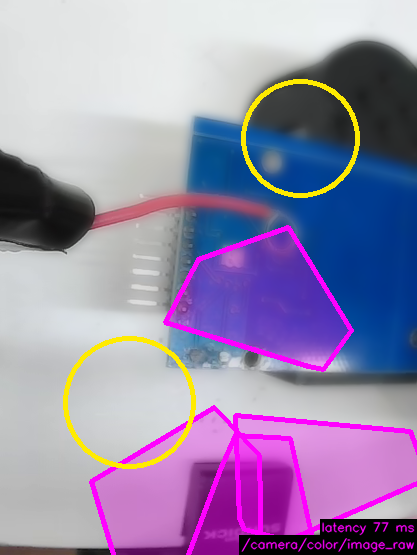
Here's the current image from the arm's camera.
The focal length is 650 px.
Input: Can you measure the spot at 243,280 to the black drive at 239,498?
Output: 12.9 cm
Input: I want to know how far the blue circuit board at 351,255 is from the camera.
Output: 24.6 cm
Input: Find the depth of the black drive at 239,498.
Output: 30.0 cm
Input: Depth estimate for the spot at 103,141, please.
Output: 28.8 cm
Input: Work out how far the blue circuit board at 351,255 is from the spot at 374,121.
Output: 6.2 cm
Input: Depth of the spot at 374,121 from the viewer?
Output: 26.0 cm
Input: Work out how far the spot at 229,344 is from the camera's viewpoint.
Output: 22.7 cm
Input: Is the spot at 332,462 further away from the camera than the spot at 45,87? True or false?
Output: True
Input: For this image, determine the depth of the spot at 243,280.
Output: 22.9 cm
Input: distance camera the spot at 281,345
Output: 23.4 cm
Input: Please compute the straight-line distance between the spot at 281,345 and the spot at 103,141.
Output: 12.8 cm
